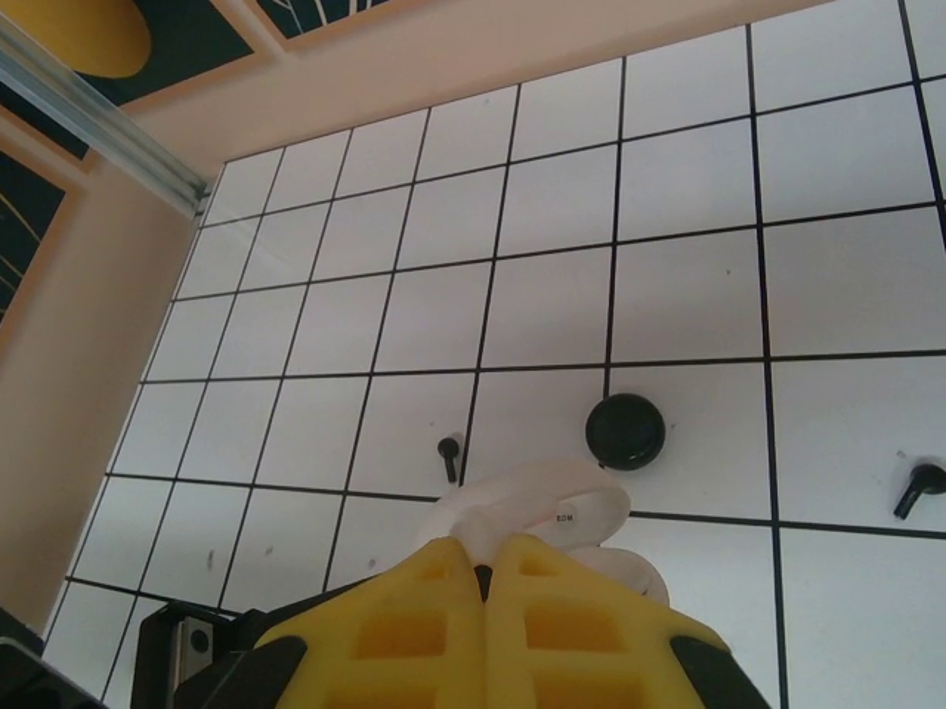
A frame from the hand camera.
width across the round black case near (633, 432) (cm)	4.9
the white case near (575, 510) depth from viewpoint (cm)	12.4
Euclidean the white case near (575, 510)–the round black case near (633, 432) (cm)	24.9
